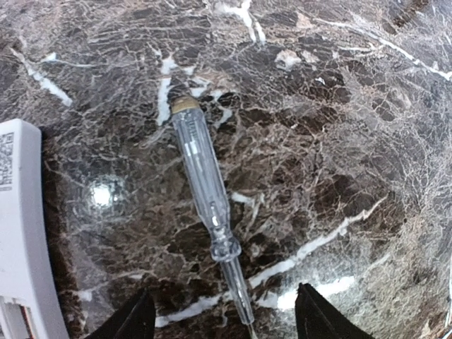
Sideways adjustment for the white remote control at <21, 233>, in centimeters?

9.2 centimetres left

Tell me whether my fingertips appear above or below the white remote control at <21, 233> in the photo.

below

